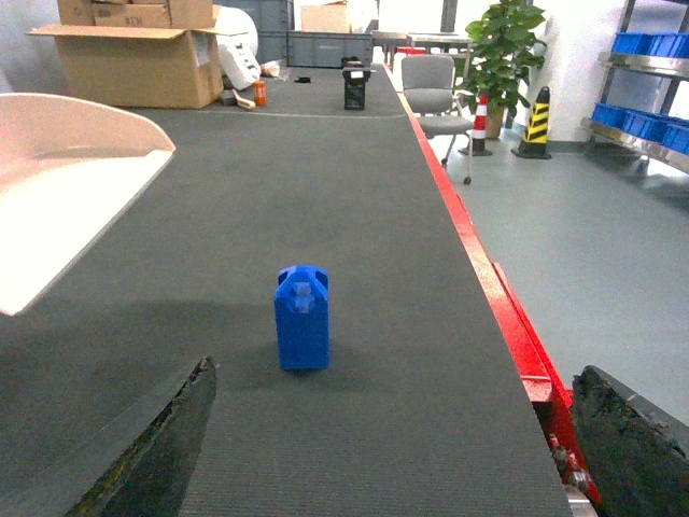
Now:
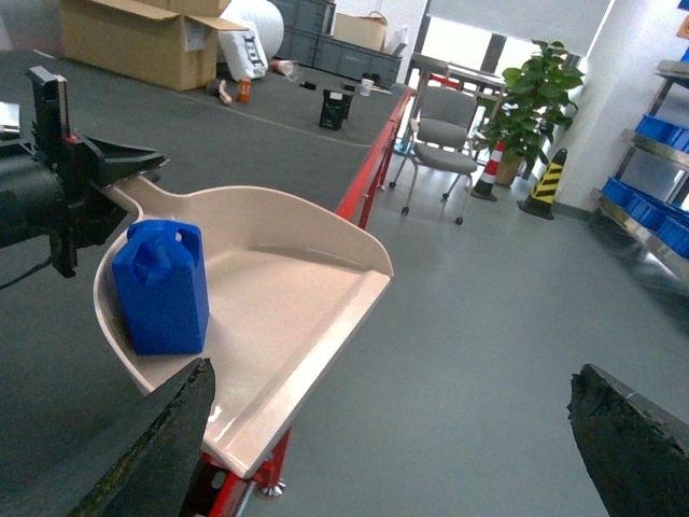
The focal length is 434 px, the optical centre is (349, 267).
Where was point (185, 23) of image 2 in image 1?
[192, 37]
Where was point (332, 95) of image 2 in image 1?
[353, 74]
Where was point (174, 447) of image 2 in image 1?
on the gripper
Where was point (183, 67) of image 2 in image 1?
[198, 83]
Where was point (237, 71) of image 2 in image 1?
[237, 80]
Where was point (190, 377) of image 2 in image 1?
on the gripper
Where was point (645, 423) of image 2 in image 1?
on the gripper
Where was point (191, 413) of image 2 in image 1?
on the gripper
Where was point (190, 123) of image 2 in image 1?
[235, 131]
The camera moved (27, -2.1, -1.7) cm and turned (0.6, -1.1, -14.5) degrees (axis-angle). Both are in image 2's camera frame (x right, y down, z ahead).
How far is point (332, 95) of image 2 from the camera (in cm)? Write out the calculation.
Same point in image 1: (353, 74)
Lens distortion: small
With the camera's turn undone = (353, 74) rotated by (-0.6, 1.1, 14.5) degrees = (409, 87)
Parallax in x = 409 - 332 = 77 px
Pixels from centre = 409 - 349 = 60 px
Depth = (focal length × move right - pixels from centre × move ahead) / parallax = (434 × 27 - 60 × (-1.7)) / 77 = (11718 - (-102)) / 77 = 11820 / 77 = 153.5 cm
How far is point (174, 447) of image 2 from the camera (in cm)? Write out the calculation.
Same point in image 1: it moves with the camera, so can't triangulate
Depth ≈ 8.1 cm
